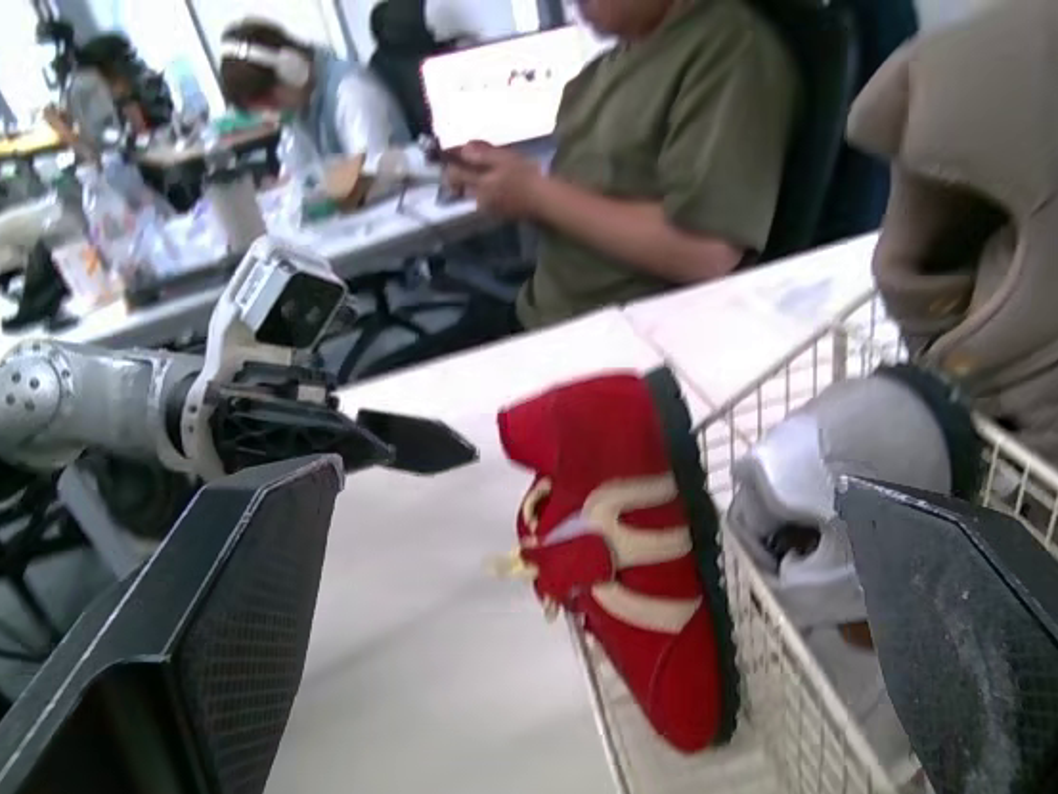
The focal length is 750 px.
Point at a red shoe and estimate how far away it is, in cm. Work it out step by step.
Pixel: (615, 525)
Opposite edges: (593, 379), (646, 714)
Size in the image = √((646 - 593)² + (714 - 379)²) = 339 px
Real size ≈ 12.5 cm
Depth = focal length · real size / size in the image = 750 · 12.5 / 339 = 27.7 cm
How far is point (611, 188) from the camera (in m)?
0.968
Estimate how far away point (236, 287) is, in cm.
38.8
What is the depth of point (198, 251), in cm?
110.4
